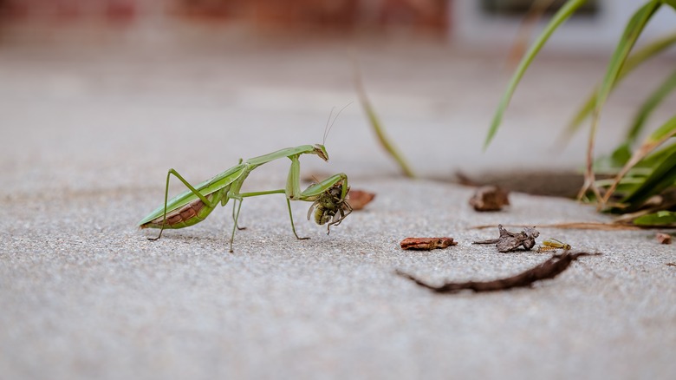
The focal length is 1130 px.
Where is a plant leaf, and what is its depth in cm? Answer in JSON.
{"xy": [379, 126], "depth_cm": 58.2}
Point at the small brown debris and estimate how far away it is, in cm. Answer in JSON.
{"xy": [510, 281], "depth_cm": 36.2}
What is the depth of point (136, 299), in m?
0.352
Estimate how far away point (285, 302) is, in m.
0.353
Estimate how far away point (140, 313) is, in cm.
34.2
